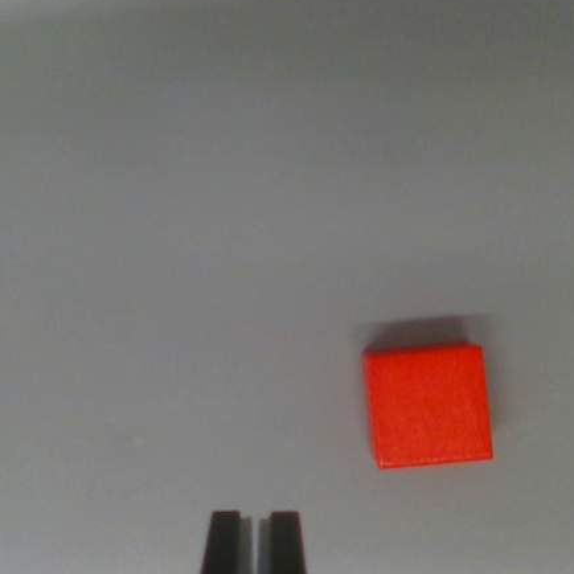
- Before I do anything, I need to know how wide the small red block is. Tell me briefly.
- Close to 1.8 inches.
